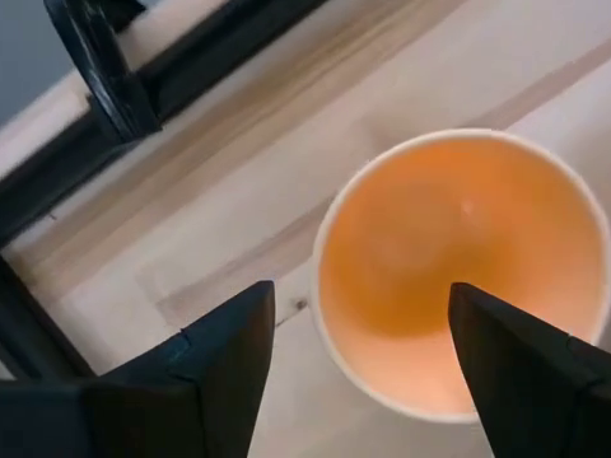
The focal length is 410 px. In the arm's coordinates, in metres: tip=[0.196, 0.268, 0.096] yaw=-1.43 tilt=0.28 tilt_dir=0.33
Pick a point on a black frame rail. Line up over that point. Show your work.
Black frame rail: at (138, 99)
Where the gripper would land: (363, 259)
Offset right in the image ≈ -0.098 m
Offset up in the image ≈ 0.071 m
Image right, in the arm's axes = (cos(yaw), sin(yaw)) = (cos(-1.43), sin(-1.43)) = (0.140, -0.990)
Image up, in the arm's axes = (-sin(yaw), cos(yaw)) = (0.990, 0.140)
Move = offset right × image right + offset up × image up = -0.098 × (0.140, -0.990) + 0.071 × (0.990, 0.140) = (0.057, 0.107) m
New position = tip + move = (0.196, 0.268) + (0.057, 0.107) = (0.253, 0.375) m
Distance to move = √(0.057² + 0.107²) = 0.121 m
Lined up to begin with (within 0.02 m)? 0.121 ≥ 0.02, so no
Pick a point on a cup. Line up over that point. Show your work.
Cup: at (443, 235)
Where the gripper would land: (363, 259)
Offset right in the image ≈ 0.036 m
Offset up in the image ≈ 0.011 m
Image right, in the arm's axes = (cos(yaw), sin(yaw)) = (cos(-1.43), sin(-1.43)) = (0.140, -0.990)
Image up, in the arm's axes = (-sin(yaw), cos(yaw)) = (0.990, 0.140)
Move = offset right × image right + offset up × image up = 0.036 × (0.140, -0.990) + 0.011 × (0.990, 0.140) = (0.016, -0.034) m
New position = tip + move = (0.196, 0.268) + (0.016, -0.034) = (0.212, 0.234) m
Distance to move = √(0.016² + (-0.034)²) = 0.038 m
Lined up to begin with (within 0.02 m)? 0.038 ≥ 0.02, so no
